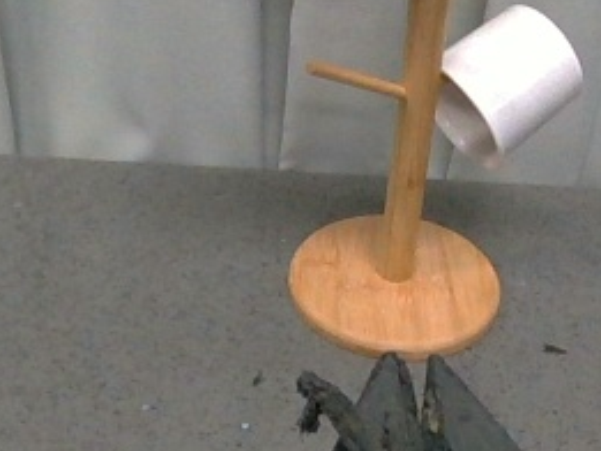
Measured across, the cup @ (512,74) comes to 2.5 inches.
Lengthwise, the cup @ (512,74) comes in at around 3.6 inches.
Relative to the camera, the cup @ (512,74) sits at a depth of 19.2 inches.
